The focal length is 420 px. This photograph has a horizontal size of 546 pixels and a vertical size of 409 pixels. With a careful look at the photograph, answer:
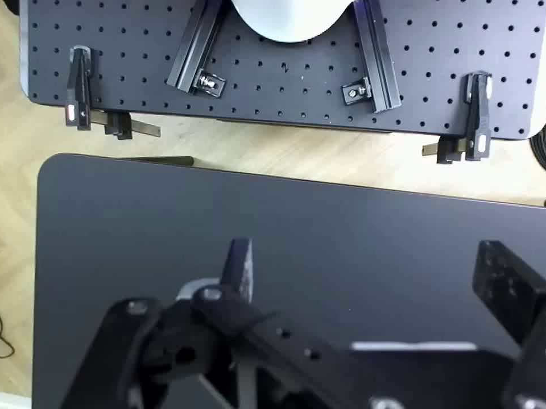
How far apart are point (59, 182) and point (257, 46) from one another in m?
0.445

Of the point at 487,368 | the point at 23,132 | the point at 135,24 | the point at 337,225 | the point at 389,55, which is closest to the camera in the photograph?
the point at 487,368

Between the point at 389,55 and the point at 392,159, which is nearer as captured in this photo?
the point at 389,55

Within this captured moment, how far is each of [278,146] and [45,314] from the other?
2.924ft

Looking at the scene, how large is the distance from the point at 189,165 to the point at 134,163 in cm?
65.8

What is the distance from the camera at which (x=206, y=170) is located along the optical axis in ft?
2.335

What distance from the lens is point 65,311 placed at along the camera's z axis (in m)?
0.780

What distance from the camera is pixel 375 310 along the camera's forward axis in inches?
28.07

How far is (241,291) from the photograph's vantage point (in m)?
0.127

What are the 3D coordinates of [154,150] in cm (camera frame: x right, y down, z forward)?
(-42.0, -19.3, 150.1)

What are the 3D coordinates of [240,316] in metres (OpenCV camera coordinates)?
(-0.008, 0.028, 0.105)

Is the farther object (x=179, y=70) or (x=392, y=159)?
(x=392, y=159)

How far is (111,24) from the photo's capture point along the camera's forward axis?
0.540 meters

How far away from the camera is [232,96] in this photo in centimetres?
53.6

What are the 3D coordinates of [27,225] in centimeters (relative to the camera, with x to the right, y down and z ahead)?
(-92.1, 8.0, 159.9)

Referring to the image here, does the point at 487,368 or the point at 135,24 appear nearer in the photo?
the point at 487,368

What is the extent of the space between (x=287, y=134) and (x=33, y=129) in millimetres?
920

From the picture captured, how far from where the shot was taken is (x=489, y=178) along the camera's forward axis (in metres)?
1.370

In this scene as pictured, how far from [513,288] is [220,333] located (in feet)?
0.310

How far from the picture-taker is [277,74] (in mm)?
526

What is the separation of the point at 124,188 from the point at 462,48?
0.562 m

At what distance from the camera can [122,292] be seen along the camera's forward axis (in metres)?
0.762

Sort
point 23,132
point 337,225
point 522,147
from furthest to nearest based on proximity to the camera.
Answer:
point 23,132, point 522,147, point 337,225
